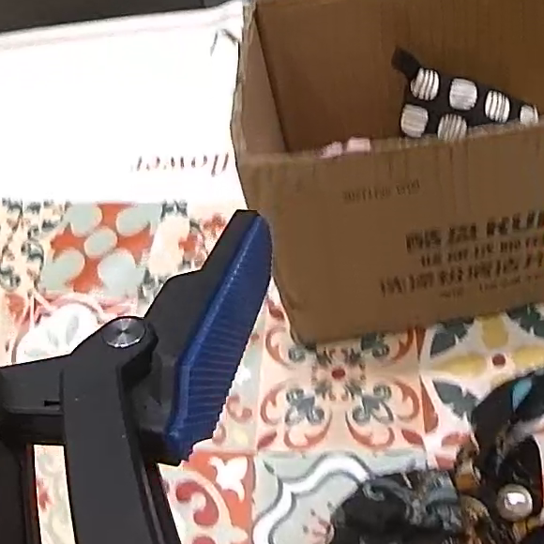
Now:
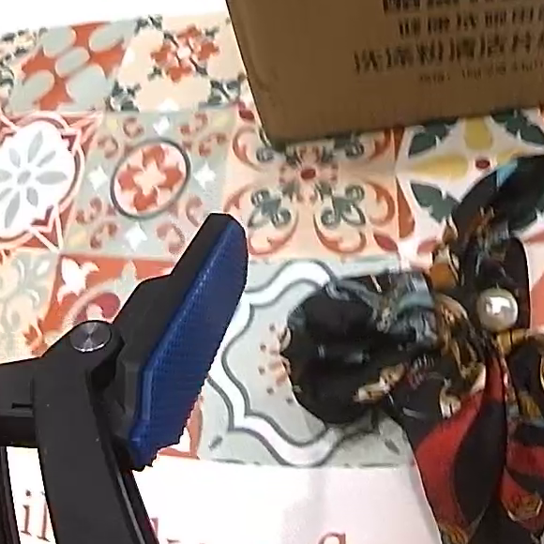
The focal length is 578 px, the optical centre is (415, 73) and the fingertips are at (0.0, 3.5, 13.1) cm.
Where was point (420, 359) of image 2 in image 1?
[447, 541]
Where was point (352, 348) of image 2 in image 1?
[388, 539]
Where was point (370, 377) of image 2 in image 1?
out of view
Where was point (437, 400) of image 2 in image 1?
out of view
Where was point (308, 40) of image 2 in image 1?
[337, 274]
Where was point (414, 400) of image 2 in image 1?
out of view
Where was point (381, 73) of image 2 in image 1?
[405, 294]
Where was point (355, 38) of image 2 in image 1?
[381, 270]
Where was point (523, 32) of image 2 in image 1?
[536, 252]
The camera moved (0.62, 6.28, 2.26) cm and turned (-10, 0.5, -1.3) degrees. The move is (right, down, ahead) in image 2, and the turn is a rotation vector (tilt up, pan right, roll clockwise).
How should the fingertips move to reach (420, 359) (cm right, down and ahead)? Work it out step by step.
In image 1: (447, 541)
Lens distortion: too large to triangulate
Depth by eye ≈ 20.4 cm
Right of the camera ≈ 0.2 cm
Down from the camera ≈ 11.1 cm
Offset = (right, down, depth) - fingertips = (0.2, 11.1, 20.4) - (0.0, 3.5, 13.1) = (0.2, 7.6, 7.3) cm
Between the fingers? no
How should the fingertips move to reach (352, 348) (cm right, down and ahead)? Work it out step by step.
In image 1: (388, 539)
Lens distortion: too large to triangulate
Depth by eye ≈ 20.0 cm
Right of the camera ≈ -2.4 cm
Down from the camera ≈ 10.4 cm
Offset = (right, down, depth) - fingertips = (-2.4, 10.4, 20.0) - (0.0, 3.5, 13.1) = (-2.4, 6.9, 6.9) cm
Between the fingers? no
